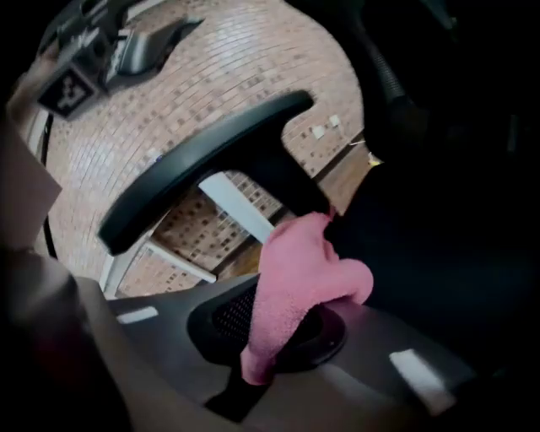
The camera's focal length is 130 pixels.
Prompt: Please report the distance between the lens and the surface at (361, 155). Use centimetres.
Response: 98.7 cm.

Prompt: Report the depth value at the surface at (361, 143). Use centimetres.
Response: 109.8 cm.

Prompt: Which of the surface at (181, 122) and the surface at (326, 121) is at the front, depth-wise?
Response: The surface at (181, 122).

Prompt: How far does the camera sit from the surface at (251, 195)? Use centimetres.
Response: 92.5 cm.

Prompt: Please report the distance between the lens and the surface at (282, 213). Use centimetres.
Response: 106.1 cm.

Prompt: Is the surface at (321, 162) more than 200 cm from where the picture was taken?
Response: No.

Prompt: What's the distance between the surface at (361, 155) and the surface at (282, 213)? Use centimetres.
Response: 92.3 cm.

